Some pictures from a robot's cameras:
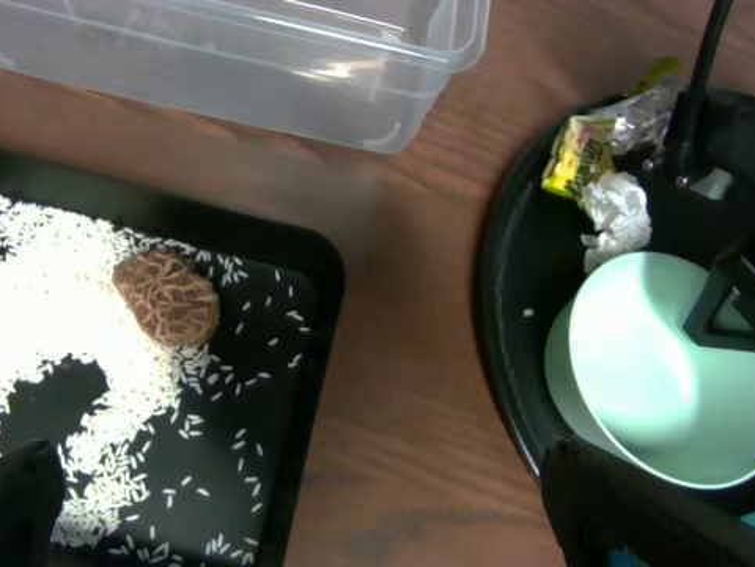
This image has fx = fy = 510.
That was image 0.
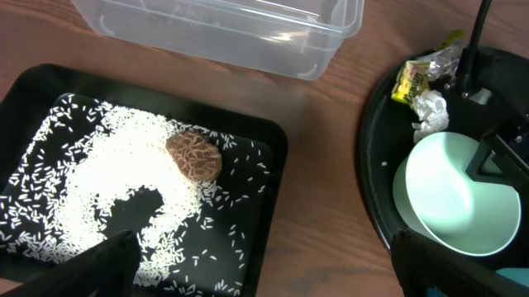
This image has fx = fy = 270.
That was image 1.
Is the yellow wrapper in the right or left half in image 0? right
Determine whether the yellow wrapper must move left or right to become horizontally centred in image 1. left
